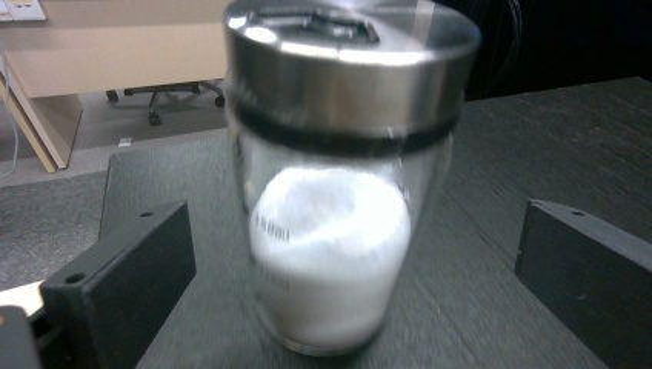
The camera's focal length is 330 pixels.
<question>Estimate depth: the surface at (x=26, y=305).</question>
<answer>33.5 cm</answer>
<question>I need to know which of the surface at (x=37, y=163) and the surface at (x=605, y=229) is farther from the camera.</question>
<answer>the surface at (x=37, y=163)</answer>
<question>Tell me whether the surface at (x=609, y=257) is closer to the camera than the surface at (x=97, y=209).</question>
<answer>yes</answer>
